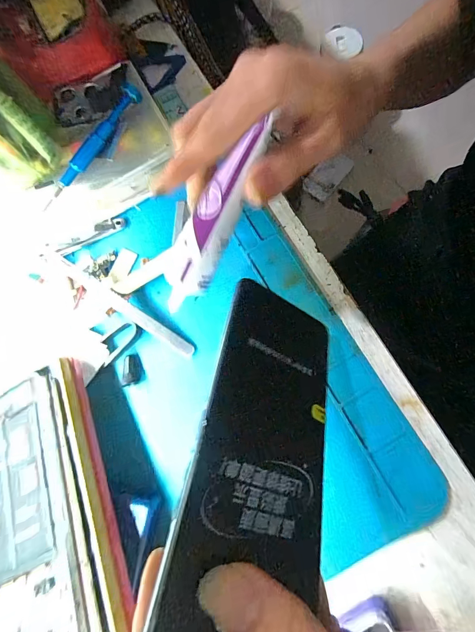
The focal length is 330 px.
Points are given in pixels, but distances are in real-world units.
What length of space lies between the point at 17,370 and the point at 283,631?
23.6 cm

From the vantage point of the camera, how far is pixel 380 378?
0.22 metres

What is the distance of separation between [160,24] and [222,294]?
28.1 centimetres

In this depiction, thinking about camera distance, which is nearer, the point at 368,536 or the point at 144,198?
the point at 368,536

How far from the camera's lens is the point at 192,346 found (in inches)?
9.84

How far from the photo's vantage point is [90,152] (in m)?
0.26

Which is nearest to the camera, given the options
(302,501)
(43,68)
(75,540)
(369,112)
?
(302,501)

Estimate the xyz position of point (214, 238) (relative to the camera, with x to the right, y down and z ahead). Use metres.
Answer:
(-0.011, -0.047, 0.189)

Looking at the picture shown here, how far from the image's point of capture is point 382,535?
0.679 ft

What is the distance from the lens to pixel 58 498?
0.23 meters

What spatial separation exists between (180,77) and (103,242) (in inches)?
6.58

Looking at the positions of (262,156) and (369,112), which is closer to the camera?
(262,156)

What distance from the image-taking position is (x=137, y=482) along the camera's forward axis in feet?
0.77

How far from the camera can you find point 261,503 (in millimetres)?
153

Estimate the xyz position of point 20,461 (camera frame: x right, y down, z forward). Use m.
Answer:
(-0.133, 0.086, 0.238)

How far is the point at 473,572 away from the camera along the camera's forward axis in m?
0.20

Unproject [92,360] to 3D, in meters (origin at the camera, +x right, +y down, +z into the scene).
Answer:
(-0.101, 0.027, 0.259)

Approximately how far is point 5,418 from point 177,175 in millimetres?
203

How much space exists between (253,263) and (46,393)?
0.548 feet

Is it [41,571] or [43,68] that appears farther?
[43,68]

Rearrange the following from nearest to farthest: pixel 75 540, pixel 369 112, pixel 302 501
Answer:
pixel 302 501 → pixel 369 112 → pixel 75 540

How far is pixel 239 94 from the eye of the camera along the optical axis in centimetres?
16.9

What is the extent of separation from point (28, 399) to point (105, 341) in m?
0.06
